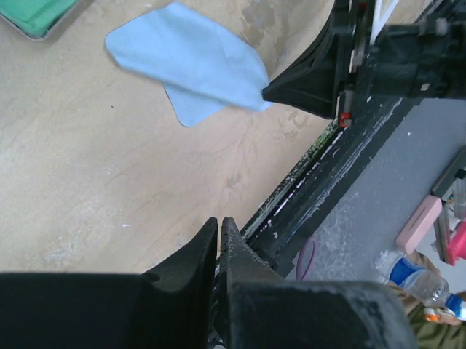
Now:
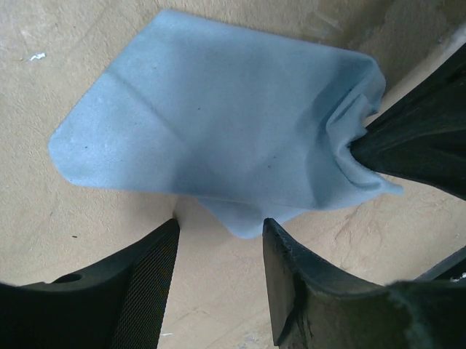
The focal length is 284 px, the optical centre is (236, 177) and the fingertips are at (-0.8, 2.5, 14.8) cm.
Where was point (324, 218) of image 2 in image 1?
[233, 131]
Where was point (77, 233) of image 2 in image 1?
[115, 104]
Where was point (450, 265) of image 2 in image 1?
[285, 191]
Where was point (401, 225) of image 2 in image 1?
[264, 148]
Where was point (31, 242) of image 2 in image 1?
[84, 103]
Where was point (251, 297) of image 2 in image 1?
[190, 191]
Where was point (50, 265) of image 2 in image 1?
[84, 126]
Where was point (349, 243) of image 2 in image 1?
[243, 155]
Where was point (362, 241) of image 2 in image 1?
[248, 155]
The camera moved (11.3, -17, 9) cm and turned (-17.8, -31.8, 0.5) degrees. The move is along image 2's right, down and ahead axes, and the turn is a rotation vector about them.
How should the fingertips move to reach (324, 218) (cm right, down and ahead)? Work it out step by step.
Match in image 1: (233, 131)
Lens distortion: small
Corrected for the turn = (233, 131) rotated by (17.8, 31.8, -0.5) degrees = (420, 10)
Parallax in y = 10 − 218 = -208 px
Pixels from centre = 10 − 177 = -167 px
Depth = (focal length × move down − pixels from centre × move ahead) / parallax = (284 × (-17) − (-167) × 9) / (-208) = (-4828 − (-1503)) / (-208) = -3325 / (-208) = 16.0 cm
Right of the camera = (x − centre x) × depth / focal length = (324 − 236) × 16.0 / 284 = 5.0 cm
Down from the camera = (y − centre y) × depth / focal length = (218 − 177) × 16.0 / 284 = 2.3 cm
Offset = (right, down, depth) − fingertips = (5.0, 2.3, 16.0) − (-0.8, 2.5, 14.8) = (5.8, -0.2, 1.2) cm
Between the fingers? no
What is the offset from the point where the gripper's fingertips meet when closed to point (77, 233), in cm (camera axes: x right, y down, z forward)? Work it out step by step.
Match in image 1: (115, 104)
Lens distortion: small
Corrected for the turn = (115, 104) rotated by (17.8, 31.8, -0.5) degrees = (275, 7)
Parallax in y = 7 − 233 = -226 px
Pixels from centre = 7 − 177 = -170 px
Depth = (focal length × move down − pixels from centre × move ahead) / parallax = (284 × (-17) − (-170) × 9) / (-226) = (-4828 − (-1530)) / (-226) = -3298 / (-226) = 14.6 cm
Right of the camera = (x − centre x) × depth / focal length = (77 − 236) × 14.6 / 284 = -8.2 cm
Down from the camera = (y − centre y) × depth / focal length = (233 − 177) × 14.6 / 284 = 2.9 cm
Offset = (right, down, depth) − fingertips = (-8.2, 2.9, 14.6) − (-0.8, 2.5, 14.8) = (-7.4, 0.4, -0.2) cm
Between the fingers? no
